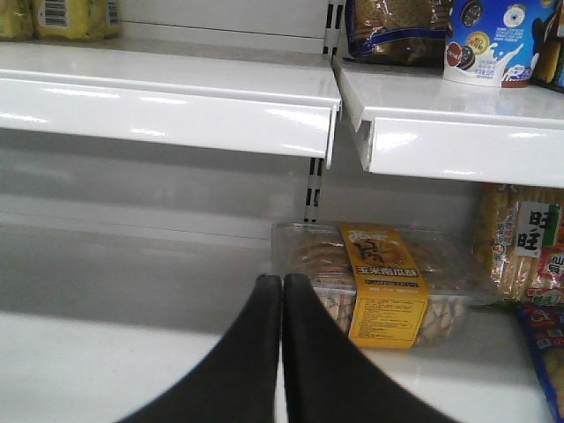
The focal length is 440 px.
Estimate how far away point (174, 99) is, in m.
0.248
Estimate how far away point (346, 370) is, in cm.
7.3
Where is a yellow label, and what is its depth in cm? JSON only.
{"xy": [392, 290], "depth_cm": 44.1}
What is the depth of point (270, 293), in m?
0.103
